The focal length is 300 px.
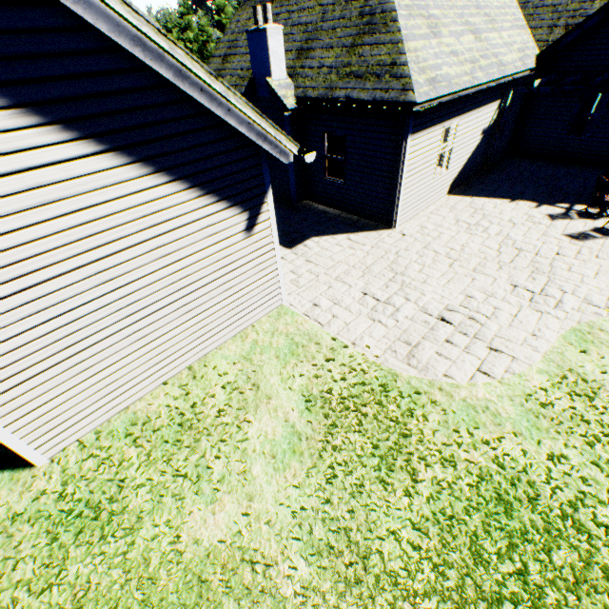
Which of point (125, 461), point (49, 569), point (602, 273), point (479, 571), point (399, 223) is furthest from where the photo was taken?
point (399, 223)

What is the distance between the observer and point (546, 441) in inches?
178

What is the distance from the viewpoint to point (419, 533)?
3787 mm

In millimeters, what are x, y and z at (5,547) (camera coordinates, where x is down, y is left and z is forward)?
(3156, 3885, 3953)

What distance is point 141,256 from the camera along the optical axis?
4496mm

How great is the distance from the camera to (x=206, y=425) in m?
5.07

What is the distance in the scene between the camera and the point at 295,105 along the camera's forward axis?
31.7 feet

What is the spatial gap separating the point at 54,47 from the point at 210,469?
17.6 feet

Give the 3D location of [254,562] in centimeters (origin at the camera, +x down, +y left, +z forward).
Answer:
(311, 60, 366)

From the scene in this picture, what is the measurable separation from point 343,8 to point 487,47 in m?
5.13

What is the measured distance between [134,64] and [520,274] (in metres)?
8.65

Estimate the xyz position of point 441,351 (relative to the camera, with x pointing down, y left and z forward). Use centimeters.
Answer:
(92, -265, 592)

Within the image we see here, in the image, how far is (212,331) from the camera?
612 centimetres

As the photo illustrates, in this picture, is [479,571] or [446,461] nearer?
[479,571]

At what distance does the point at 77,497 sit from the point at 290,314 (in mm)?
4712

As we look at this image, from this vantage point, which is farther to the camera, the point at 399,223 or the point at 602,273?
the point at 399,223

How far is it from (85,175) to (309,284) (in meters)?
5.14

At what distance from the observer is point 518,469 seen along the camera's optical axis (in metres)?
4.24

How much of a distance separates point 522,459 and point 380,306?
3.70m

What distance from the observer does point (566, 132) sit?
13148 mm

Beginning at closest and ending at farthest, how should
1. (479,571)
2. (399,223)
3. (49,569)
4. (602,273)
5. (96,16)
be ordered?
(96,16) → (479,571) → (49,569) → (602,273) → (399,223)

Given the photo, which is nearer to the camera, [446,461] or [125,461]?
[446,461]

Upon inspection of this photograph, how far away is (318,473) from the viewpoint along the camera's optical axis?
4.39 metres
